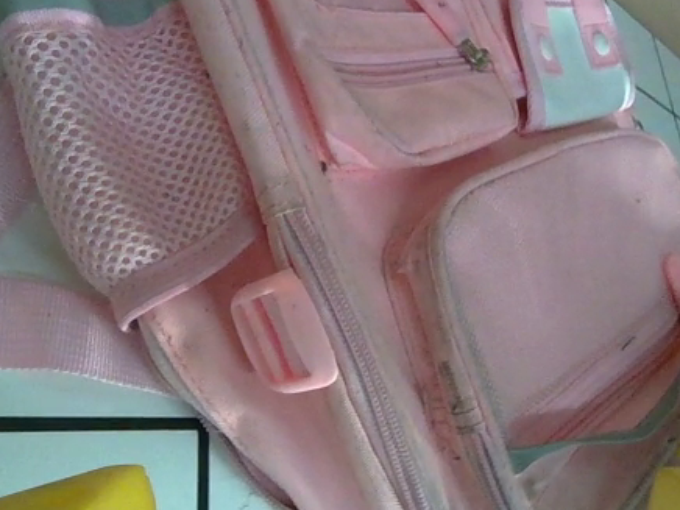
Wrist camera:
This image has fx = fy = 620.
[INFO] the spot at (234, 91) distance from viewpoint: 0.169 meters.
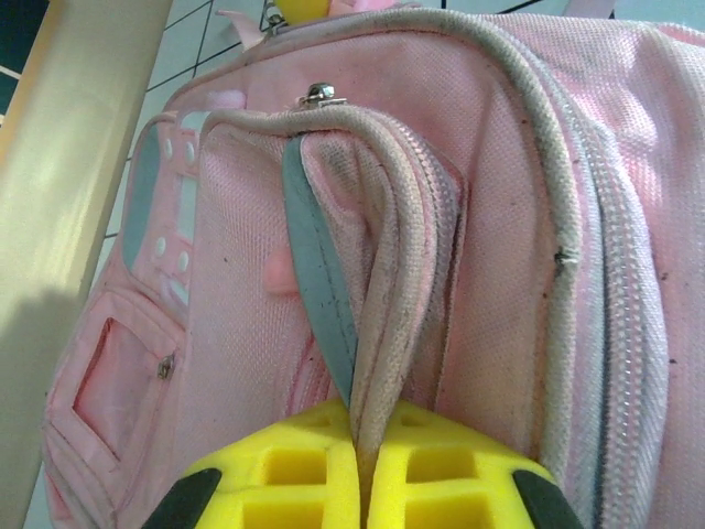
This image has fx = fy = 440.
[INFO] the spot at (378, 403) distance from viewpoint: 0.076 meters.
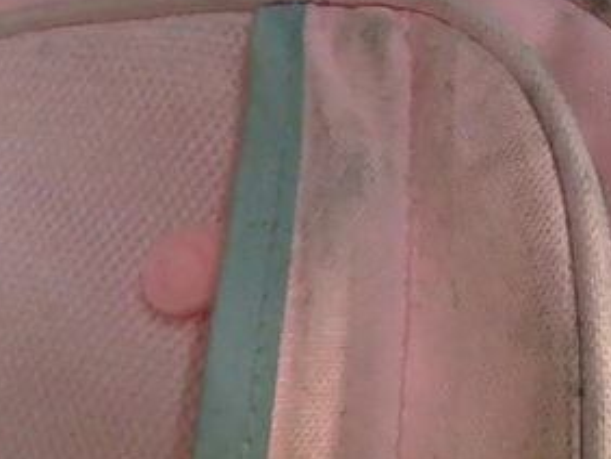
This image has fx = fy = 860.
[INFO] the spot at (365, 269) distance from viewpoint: 0.123 meters.
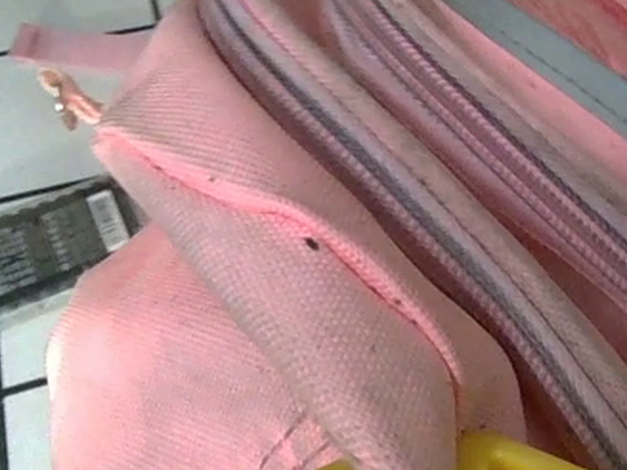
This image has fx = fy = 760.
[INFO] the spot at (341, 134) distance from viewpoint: 0.114 meters.
